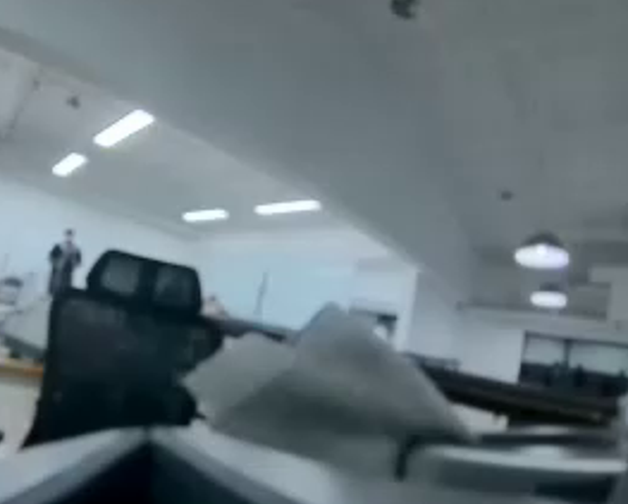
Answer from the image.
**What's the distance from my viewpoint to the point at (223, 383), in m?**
0.15 m

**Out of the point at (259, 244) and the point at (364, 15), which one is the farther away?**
the point at (259, 244)

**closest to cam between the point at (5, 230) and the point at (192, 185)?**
the point at (5, 230)

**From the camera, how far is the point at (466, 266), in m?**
5.89 m

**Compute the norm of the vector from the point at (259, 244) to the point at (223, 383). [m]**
6.04 m

